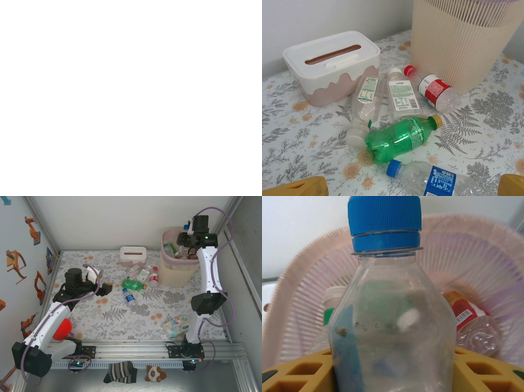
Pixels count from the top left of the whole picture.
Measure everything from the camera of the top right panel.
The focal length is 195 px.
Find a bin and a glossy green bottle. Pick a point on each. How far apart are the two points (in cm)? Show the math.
Bin: pixel (465, 44), depth: about 40.2 cm
Glossy green bottle: pixel (401, 138), depth: about 35.0 cm
Offset in the image plane: about 23.0 cm
Depth offset = 40.2 - 35.0 = 5.2 cm
Distance = sqrt(offset in the image plane^2 + depth offset^2) = sqrt(23.0^2 + 5.2^2) = 23.6 cm
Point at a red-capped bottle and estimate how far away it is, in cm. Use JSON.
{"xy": [435, 90], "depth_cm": 43.2}
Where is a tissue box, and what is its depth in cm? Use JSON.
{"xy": [332, 63], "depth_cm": 40.7}
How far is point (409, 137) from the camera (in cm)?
35.3
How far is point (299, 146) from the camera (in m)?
0.372
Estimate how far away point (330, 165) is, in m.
0.356
